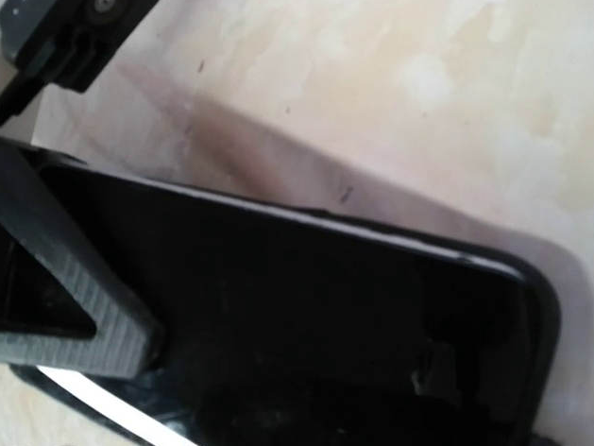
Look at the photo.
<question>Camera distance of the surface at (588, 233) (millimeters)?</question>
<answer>95 mm</answer>
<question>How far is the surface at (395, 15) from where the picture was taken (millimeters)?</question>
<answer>130 mm</answer>
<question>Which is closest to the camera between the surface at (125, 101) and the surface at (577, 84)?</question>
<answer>The surface at (577, 84)</answer>
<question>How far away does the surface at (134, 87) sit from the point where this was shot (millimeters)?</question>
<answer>206 mm</answer>
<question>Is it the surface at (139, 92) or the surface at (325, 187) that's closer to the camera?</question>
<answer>The surface at (325, 187)</answer>
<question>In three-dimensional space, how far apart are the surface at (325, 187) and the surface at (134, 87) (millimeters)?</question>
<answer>118 mm</answer>
